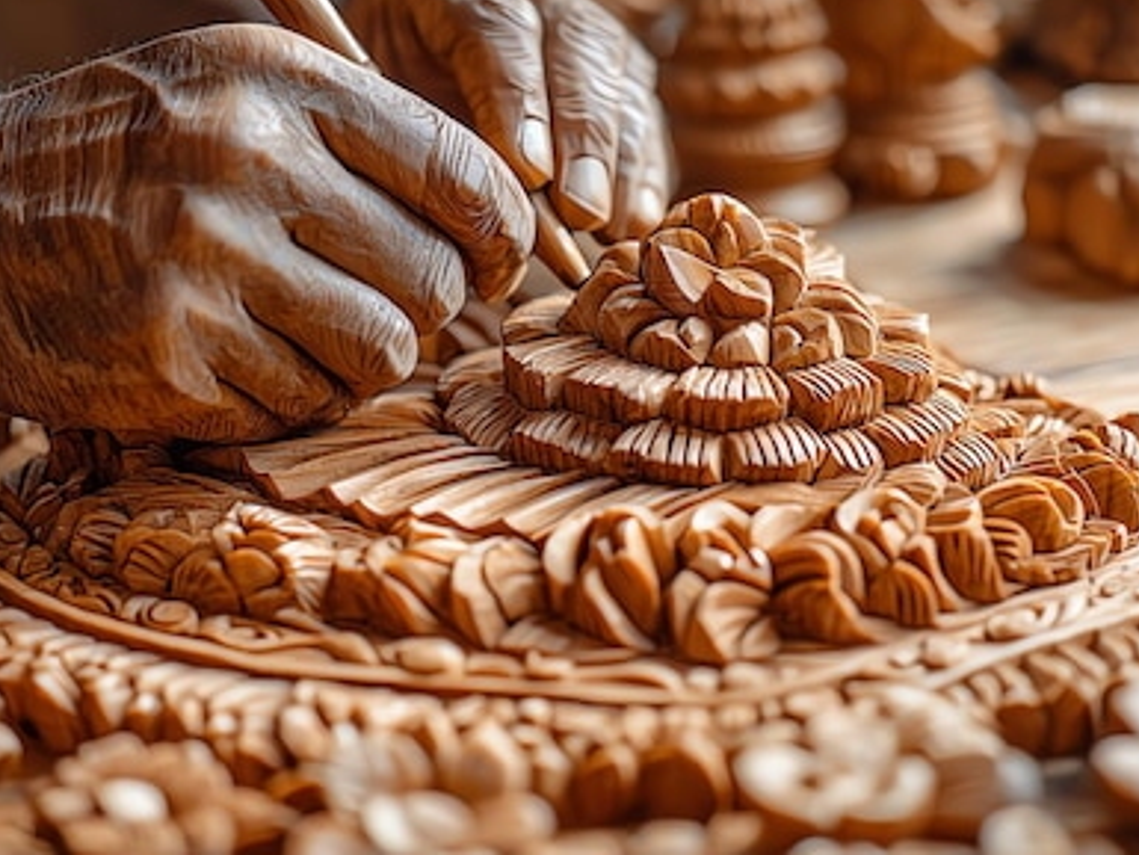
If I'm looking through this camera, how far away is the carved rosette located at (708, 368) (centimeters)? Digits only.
56.2
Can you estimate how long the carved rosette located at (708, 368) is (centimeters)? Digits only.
8.5
